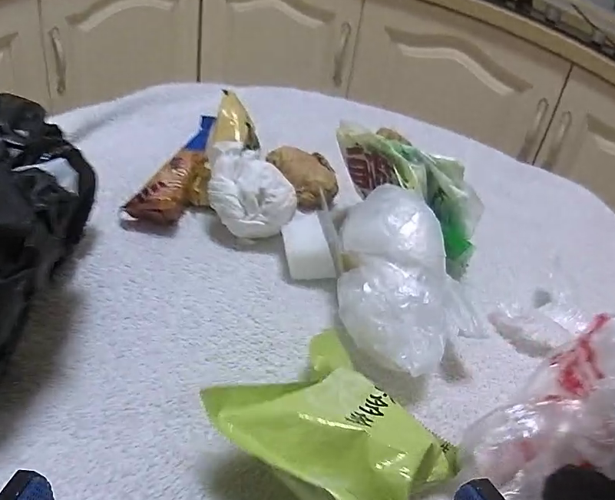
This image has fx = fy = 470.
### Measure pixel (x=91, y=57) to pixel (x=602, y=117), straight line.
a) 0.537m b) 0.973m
b) 0.973m

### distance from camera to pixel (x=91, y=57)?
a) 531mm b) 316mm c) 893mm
c) 893mm

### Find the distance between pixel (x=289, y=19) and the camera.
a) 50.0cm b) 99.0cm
b) 99.0cm

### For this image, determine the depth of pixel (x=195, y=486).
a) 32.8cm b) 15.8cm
b) 15.8cm

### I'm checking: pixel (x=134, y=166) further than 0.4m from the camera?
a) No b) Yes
a) No

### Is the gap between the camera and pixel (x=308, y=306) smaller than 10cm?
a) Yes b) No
b) No

